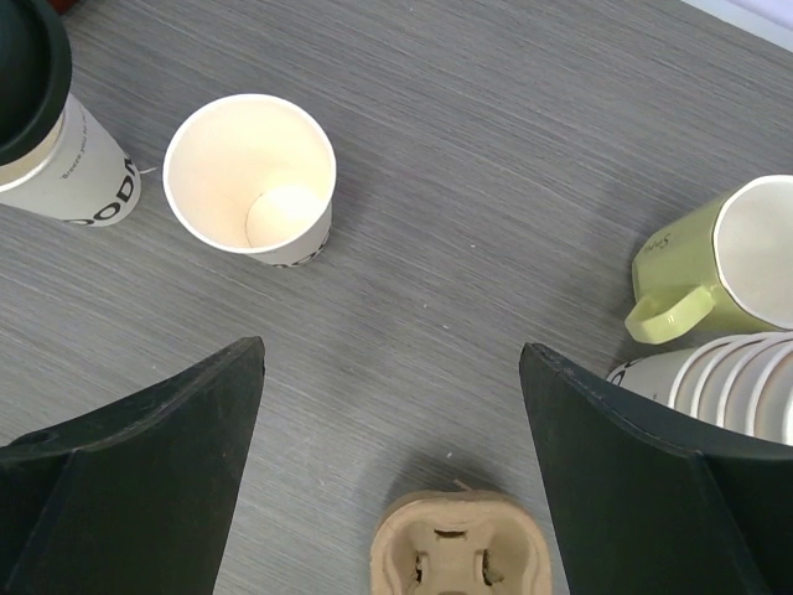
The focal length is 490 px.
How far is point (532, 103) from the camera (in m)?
0.380
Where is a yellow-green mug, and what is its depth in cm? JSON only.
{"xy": [714, 269], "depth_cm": 25.3}
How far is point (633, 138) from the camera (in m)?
0.380
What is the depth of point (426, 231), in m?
0.364
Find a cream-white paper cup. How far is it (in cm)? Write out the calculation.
Location: (78, 179)
Edge pixels: (41, 214), (113, 139)
Size in the image = sqrt((113 - 41)^2 + (214 - 139)^2) = 104 px
Physical size ≈ 6.4 cm
Depth = focal length * physical size / size in the image = 490 * 6.4 / 104 = 30.2 cm
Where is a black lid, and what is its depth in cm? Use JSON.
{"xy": [34, 42], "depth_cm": 21.6}
